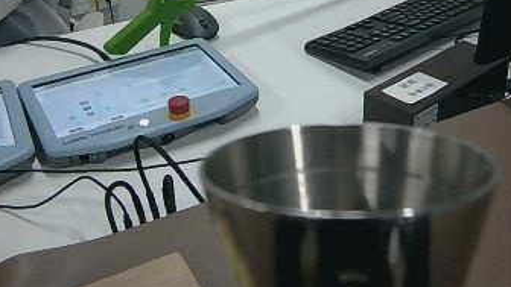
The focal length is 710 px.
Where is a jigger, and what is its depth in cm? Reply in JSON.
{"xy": [349, 227], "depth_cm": 9.7}
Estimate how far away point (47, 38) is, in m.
1.219
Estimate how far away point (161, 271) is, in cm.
55.9
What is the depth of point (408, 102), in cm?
89.7
